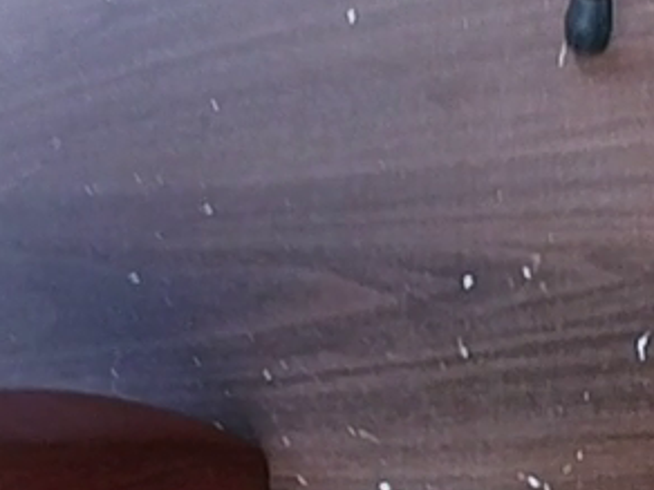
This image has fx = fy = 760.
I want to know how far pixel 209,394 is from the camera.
The depth is 30.0 cm.
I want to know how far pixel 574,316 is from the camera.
The depth is 24.3 cm.
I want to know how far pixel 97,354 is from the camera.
The depth is 33.8 cm.
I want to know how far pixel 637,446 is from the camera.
The depth is 21.7 cm.
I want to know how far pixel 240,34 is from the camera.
The depth is 38.1 cm.
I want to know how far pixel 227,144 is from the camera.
The depth is 35.2 cm.
